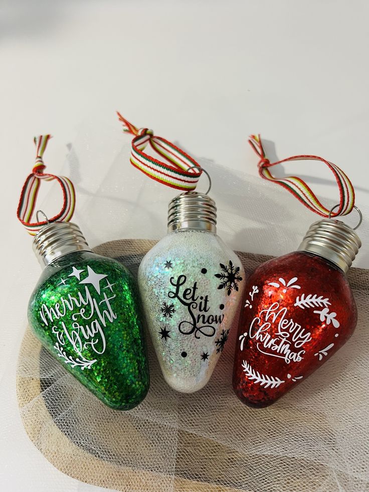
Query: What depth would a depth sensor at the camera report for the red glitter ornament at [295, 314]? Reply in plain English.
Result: About 14.9 in from the camera.
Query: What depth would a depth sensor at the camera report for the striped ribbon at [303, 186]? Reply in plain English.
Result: About 17.0 in from the camera.
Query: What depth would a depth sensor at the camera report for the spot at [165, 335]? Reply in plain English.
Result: About 15.3 in from the camera.
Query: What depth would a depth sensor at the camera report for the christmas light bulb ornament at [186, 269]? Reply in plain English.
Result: About 14.9 in from the camera.
